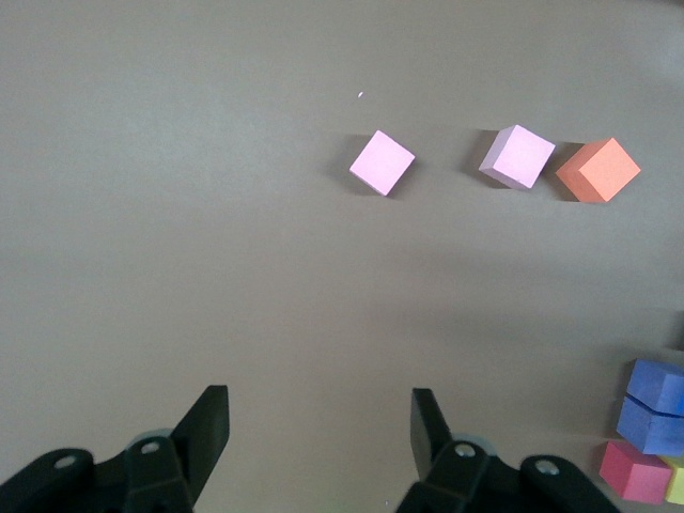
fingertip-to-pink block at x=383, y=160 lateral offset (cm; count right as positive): +5.9
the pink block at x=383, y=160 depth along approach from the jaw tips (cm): 38.9
